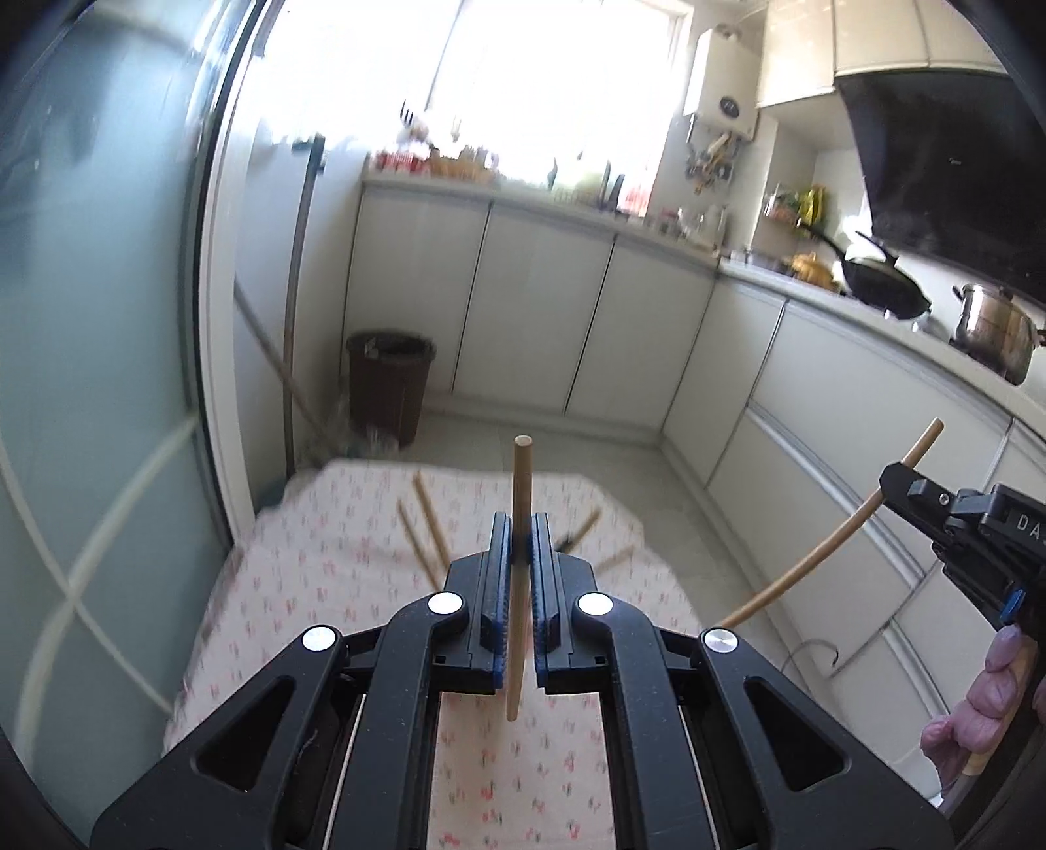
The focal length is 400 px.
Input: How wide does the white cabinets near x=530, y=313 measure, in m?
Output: approximately 0.389 metres
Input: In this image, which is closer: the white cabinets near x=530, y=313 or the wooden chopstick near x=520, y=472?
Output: the wooden chopstick
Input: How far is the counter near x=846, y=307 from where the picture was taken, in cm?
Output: approximately 66.8 centimetres
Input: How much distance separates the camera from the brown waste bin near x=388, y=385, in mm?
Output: approximately 1018 millimetres
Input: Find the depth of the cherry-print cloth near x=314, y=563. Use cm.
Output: approximately 43.4 centimetres
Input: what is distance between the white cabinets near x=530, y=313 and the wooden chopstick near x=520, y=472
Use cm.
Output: approximately 118.1 centimetres
